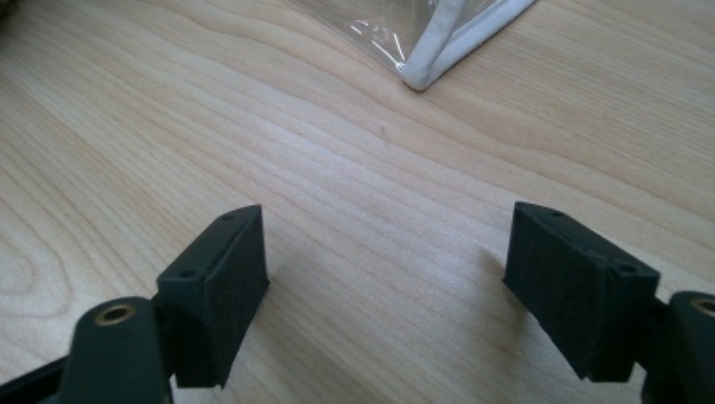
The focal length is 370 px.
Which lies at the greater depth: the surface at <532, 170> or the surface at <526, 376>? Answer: The surface at <532, 170>.
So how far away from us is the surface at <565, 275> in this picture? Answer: 70 millimeters.
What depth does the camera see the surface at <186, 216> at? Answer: 117 millimeters.
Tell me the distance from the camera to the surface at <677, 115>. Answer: 138 millimeters.
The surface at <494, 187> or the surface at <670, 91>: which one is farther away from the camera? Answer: The surface at <670, 91>.
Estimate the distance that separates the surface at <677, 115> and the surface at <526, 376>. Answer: 119 millimeters.
